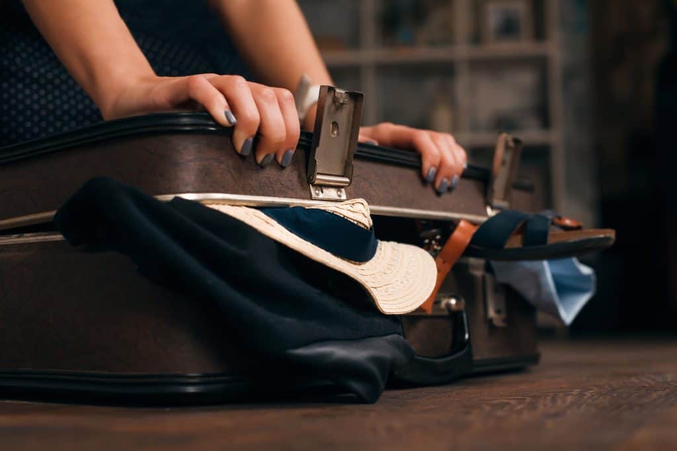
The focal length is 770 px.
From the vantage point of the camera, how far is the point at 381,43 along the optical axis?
3834 mm

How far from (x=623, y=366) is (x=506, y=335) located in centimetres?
23

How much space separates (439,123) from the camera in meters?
3.64

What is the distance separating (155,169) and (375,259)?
254 mm

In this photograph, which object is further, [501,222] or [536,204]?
[536,204]

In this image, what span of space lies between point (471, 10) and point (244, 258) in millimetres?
3426

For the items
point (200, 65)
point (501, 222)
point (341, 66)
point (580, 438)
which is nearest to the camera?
point (580, 438)

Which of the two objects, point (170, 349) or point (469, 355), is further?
point (469, 355)

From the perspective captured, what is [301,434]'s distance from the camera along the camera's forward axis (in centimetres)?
57

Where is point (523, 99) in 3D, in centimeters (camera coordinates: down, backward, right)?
(-63, -386, 93)

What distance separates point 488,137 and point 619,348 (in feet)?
5.99

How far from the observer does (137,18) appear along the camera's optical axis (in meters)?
1.22

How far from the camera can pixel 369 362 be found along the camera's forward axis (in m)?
0.72

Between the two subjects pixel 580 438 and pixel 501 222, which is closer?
pixel 580 438

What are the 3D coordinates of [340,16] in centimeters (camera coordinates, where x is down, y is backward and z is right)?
(-109, -403, 1)

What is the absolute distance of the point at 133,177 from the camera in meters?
0.76

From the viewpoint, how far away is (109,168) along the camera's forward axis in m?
0.77

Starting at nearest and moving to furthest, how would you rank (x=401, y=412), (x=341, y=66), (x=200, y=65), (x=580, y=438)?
1. (x=580, y=438)
2. (x=401, y=412)
3. (x=200, y=65)
4. (x=341, y=66)

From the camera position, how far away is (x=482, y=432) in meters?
0.57

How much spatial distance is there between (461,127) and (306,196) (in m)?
2.95

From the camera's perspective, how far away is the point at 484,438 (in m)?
0.54

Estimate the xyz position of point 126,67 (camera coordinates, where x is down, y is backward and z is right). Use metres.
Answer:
(-0.18, -0.88, -0.24)

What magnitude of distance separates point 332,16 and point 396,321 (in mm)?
3420
